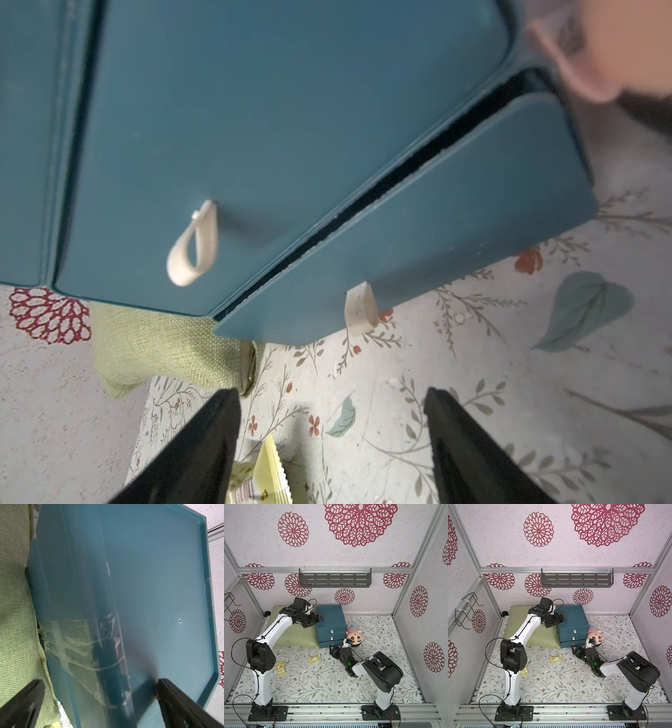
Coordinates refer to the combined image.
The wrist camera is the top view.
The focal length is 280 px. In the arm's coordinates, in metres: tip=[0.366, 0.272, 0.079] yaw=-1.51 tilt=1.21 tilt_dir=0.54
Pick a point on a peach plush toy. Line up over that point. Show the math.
Peach plush toy: pixel (650, 39)
Going straight down, the gripper lands at: (441, 413)
Error right in the picture ≈ 0.100 m
Error up in the picture ≈ 0.059 m
Picture right, in the arm's axes = (cos(yaw), sin(yaw)) = (cos(-1.51), sin(-1.51)) = (0.061, -0.998)
Picture up, in the arm's axes = (-sin(yaw), cos(yaw)) = (0.998, 0.061)
Move = error right × picture right + error up × picture up = 0.100 × (0.061, -0.998) + 0.059 × (0.998, 0.061) = (0.065, -0.096) m
Target = tip + move = (0.366, 0.272) + (0.065, -0.096) = (0.431, 0.176) m
Length of the move = √(0.065² + (-0.096)²) = 0.116 m
Already lined up (within 0.02 m)? 0.116 ≥ 0.02, so no
